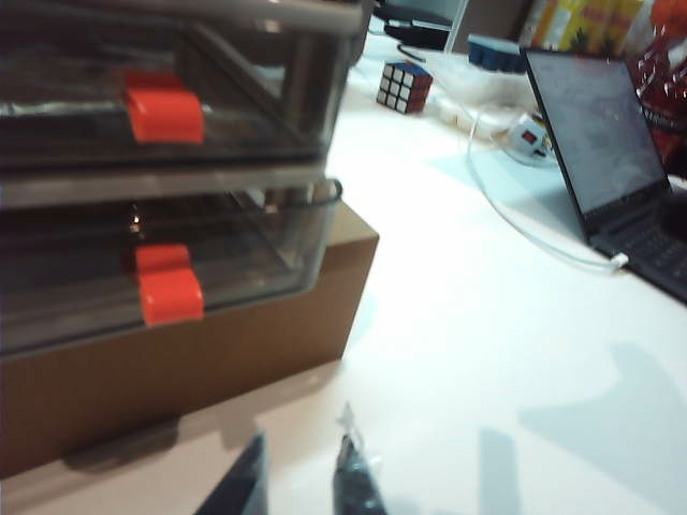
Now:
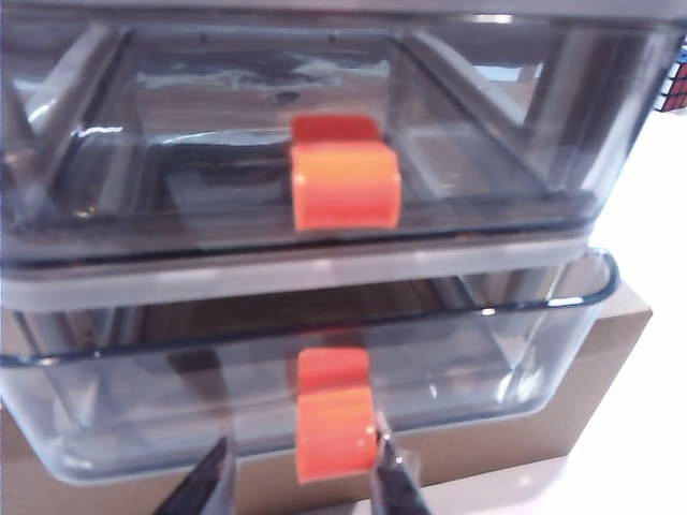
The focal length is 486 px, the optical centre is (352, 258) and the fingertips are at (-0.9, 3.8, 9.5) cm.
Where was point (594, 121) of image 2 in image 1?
[317, 98]
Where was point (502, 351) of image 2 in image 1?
[282, 259]
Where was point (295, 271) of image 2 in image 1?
[130, 184]
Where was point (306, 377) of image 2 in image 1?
[143, 264]
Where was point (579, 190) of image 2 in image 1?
[314, 139]
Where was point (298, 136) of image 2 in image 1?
[130, 85]
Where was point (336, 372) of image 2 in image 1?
[165, 261]
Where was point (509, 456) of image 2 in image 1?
[297, 360]
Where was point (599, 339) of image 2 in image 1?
[347, 258]
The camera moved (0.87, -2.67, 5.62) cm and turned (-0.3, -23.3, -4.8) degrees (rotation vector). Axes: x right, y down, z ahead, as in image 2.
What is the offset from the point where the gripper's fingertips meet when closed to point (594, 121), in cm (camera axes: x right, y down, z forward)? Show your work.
Same point in image 1: (317, 98)
Lens distortion: small
Without the rotation = (317, 98) rotated by (0.3, 23.3, 4.8) degrees = (536, 91)
Parallax in x = 536 - 594 = -58 px
Pixels from centre = 536 - 352 = 184 px
Depth = (focal length * move right - pixels from centre * move ahead) / parallax = (486 * 0.87 - 184 * 5.62) / (-58) = (422.82 - 1034.08) / (-58) = -611.26 / (-58) = 10.5 cm
Right of the camera = (x - centre x) * depth / focal length = (594 - 352) * 10.5 / 486 = 5.2 cm
Down from the camera = (y - centre y) * depth / focal length = (121 - 258) * 10.5 / 486 = -3.0 cm
From the fingertips = (right, down, depth) - fingertips = (5.2, -3.0, 10.5) - (-0.9, 3.8, 9.5) = (6.1, -6.8, 1.0) cm
Would closing now pinch that exact spot? no
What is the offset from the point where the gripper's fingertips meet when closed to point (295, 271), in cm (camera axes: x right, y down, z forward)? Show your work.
Same point in image 1: (130, 184)
Lens distortion: small
Without the rotation = (130, 184) rotated by (0.3, 23.3, 4.8) degrees = (347, 179)
Parallax in y = 179 - 271 = -92 px
Pixels from centre = 179 - 258 = -79 px
Depth = (focal length * move down - pixels from centre * move ahead) / parallax = (486 * (-2.67) - (-79) * 5.62) / (-92) = (-1297.62 - (-443.98)) / (-92) = -853.64 / (-92) = 9.3 cm
Right of the camera = (x - centre x) * depth / focal length = (295 - 352) * 9.3 / 486 = -1.1 cm
Down from the camera = (y - centre y) * depth / focal length = (271 - 258) * 9.3 / 486 = 0.2 cm
From the fingertips = (right, down, depth) - fingertips = (-1.1, 0.2, 9.3) - (-0.9, 3.8, 9.5) = (-0.2, -3.6, -0.2) cm
Would closing now pinch that exact spot? no
